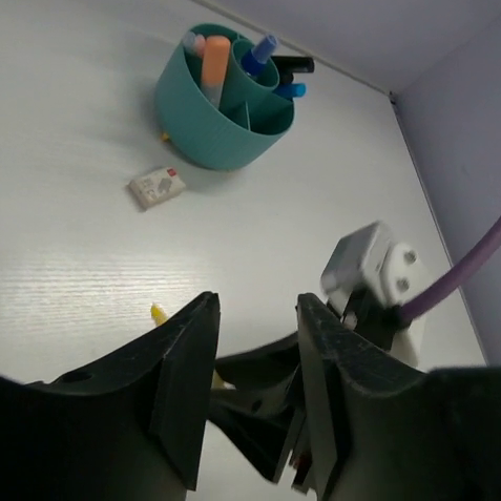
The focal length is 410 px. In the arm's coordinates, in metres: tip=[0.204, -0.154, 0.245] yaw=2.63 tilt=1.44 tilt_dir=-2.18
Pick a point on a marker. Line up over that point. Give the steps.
Marker: pixel (216, 54)
Where the gripper would land: (81, 400)
Offset right in the image ≈ 0.024 m
Offset up in the image ≈ 0.286 m
Image right, in the arm's axes = (cos(yaw), sin(yaw)) = (cos(2.63), sin(2.63)) = (-0.872, 0.490)
Image up, in the arm's axes = (-sin(yaw), cos(yaw)) = (-0.490, -0.872)
Move = offset right · image right + offset up · image up = 0.024 · (-0.872, 0.490) + 0.286 · (-0.490, -0.872) = (-0.161, -0.238) m
Goal = tip + move = (0.204, -0.154) + (-0.161, -0.238) = (0.043, -0.392) m
Length of the move = √((-0.161)² + (-0.238)²) = 0.287 m
Lined up to begin with (within 0.02 m)? 0.287 ≥ 0.02, so no
